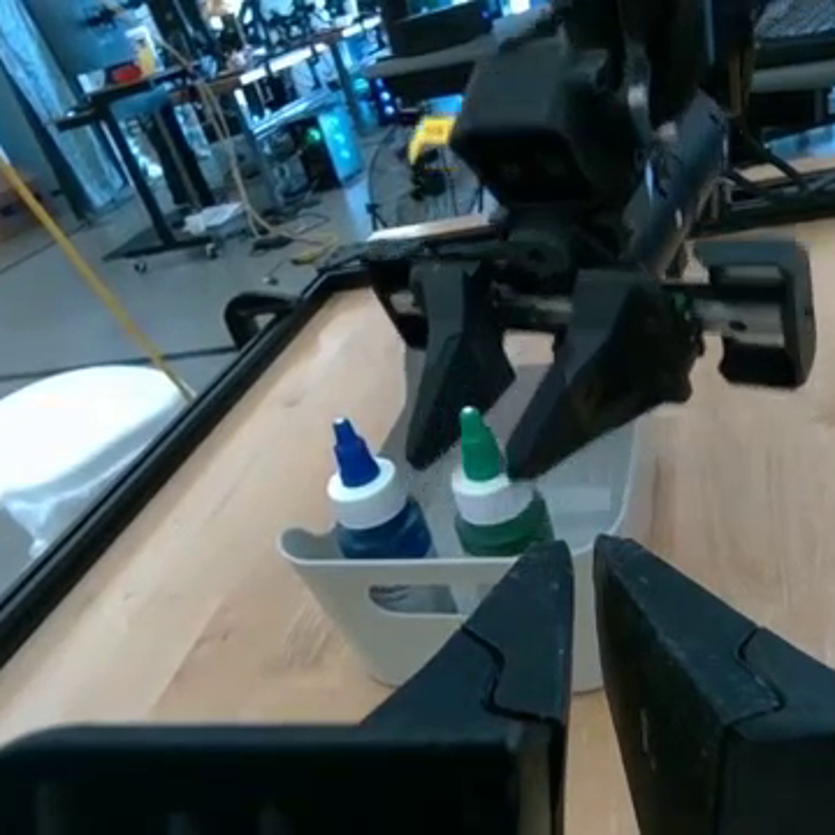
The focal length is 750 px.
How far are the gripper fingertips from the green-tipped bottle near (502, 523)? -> 154 mm
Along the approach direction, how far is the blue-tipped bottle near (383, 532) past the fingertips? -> 155 mm
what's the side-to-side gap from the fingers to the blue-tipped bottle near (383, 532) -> 56 mm left
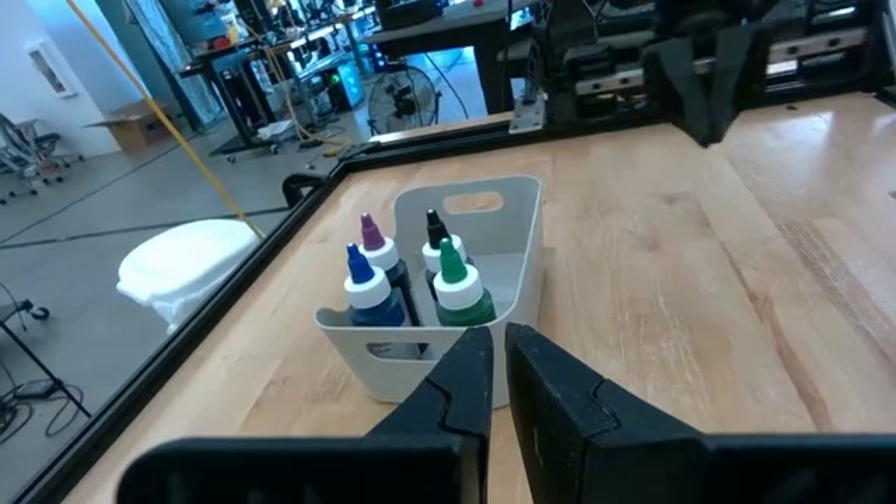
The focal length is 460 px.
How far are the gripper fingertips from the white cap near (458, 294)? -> 152 mm
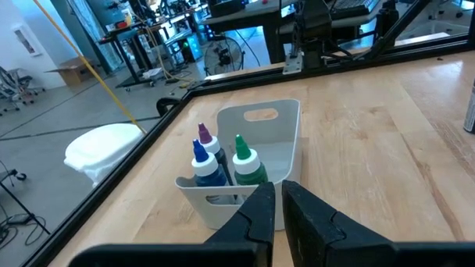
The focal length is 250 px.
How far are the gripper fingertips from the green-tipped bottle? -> 157 mm
